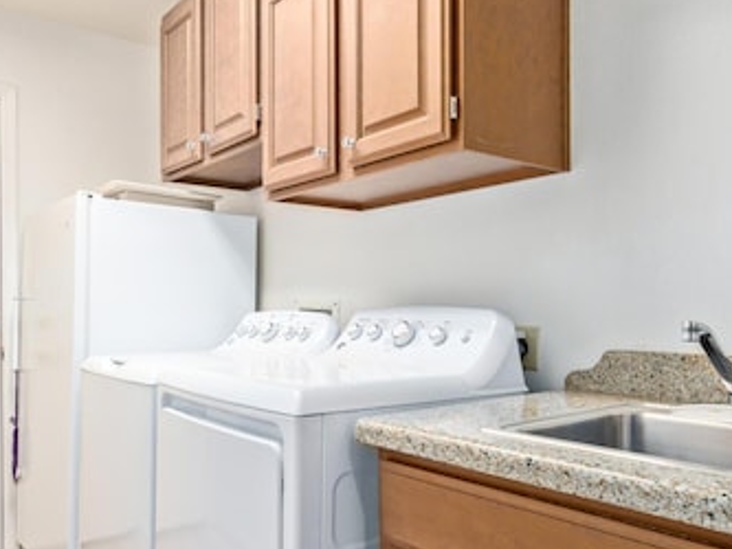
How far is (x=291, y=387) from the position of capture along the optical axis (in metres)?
1.15

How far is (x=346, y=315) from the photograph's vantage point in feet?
7.24

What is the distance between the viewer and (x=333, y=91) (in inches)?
65.1

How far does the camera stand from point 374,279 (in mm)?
2093

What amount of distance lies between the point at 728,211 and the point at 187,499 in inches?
49.3

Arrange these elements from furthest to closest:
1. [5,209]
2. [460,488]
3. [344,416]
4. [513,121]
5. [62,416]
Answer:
[5,209] → [62,416] → [513,121] → [344,416] → [460,488]

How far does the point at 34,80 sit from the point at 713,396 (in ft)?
9.60

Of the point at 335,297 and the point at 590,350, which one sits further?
the point at 335,297

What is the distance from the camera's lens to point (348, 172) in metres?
1.62

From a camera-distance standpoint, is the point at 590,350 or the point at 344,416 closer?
the point at 344,416

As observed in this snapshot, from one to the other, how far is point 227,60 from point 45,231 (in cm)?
98

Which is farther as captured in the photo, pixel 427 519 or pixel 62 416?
pixel 62 416

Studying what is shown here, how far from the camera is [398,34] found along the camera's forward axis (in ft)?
4.82

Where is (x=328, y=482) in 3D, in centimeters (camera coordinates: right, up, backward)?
(-7, -38, -116)

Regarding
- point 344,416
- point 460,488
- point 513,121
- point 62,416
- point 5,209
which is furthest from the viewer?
point 5,209

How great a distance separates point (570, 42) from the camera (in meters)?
1.54

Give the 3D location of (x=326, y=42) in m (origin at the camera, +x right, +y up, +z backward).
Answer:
(-0.10, 0.57, -1.66)

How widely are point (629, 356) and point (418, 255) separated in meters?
0.72

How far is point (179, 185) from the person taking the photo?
2962mm

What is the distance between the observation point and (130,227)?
232cm

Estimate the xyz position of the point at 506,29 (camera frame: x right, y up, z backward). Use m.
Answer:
(0.30, 0.52, -1.42)

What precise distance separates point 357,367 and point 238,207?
1535 millimetres

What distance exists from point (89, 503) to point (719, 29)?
2.03 meters
